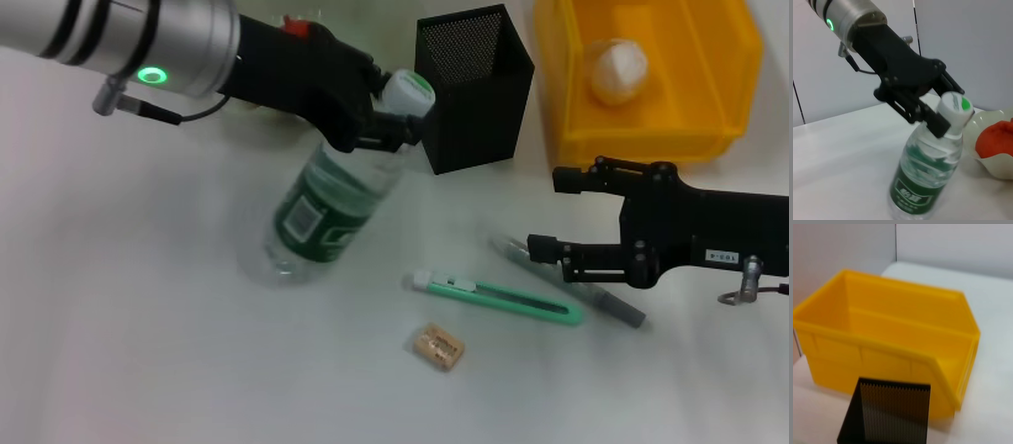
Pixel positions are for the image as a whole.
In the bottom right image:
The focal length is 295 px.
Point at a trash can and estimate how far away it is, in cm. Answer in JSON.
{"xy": [883, 335], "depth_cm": 48.8}
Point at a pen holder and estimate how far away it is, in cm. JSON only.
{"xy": [888, 418], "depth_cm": 32.4}
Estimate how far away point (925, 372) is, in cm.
32.7
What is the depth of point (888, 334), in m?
0.484
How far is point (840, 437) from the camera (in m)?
0.242
